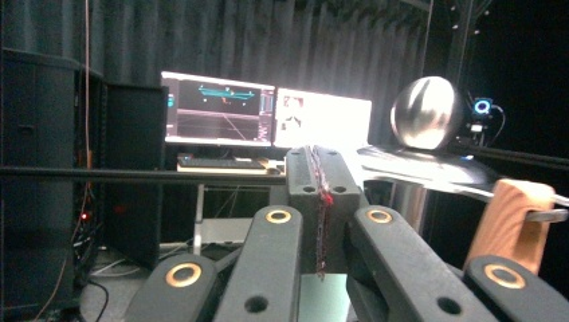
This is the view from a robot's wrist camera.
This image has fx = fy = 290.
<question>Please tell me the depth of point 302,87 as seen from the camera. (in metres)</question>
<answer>2.179 metres</answer>
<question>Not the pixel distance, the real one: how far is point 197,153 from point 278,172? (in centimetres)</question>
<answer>49.9 centimetres</answer>
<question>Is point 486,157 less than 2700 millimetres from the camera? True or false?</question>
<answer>true</answer>
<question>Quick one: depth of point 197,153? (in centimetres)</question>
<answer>164.6 centimetres</answer>
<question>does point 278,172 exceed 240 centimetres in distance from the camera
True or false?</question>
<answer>false</answer>
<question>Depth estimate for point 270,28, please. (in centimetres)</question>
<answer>204.0 centimetres</answer>
